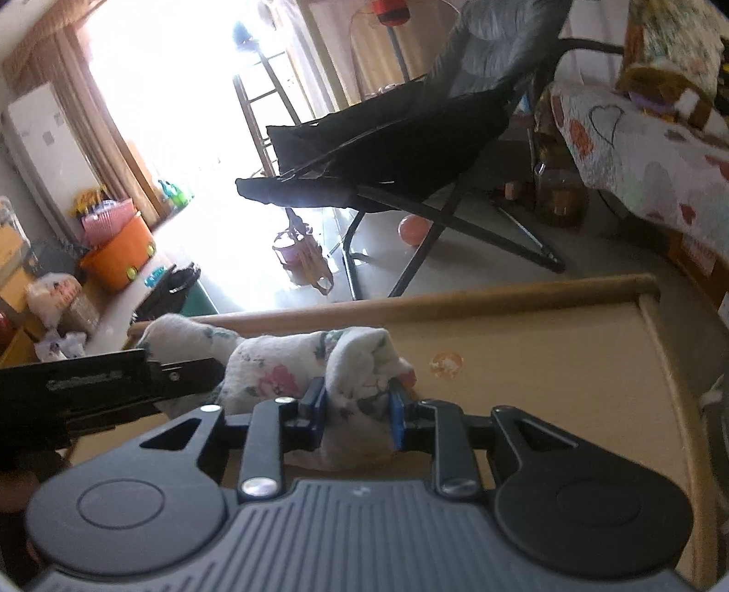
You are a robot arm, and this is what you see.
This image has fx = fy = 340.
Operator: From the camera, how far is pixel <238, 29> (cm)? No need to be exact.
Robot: about 242 cm
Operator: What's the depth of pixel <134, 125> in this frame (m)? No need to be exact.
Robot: about 2.23 m
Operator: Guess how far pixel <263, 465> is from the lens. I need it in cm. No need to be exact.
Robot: about 6 cm
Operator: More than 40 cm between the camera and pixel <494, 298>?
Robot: no
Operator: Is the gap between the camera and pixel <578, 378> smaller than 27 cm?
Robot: yes
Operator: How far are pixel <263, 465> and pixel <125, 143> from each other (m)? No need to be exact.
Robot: about 3.17 m
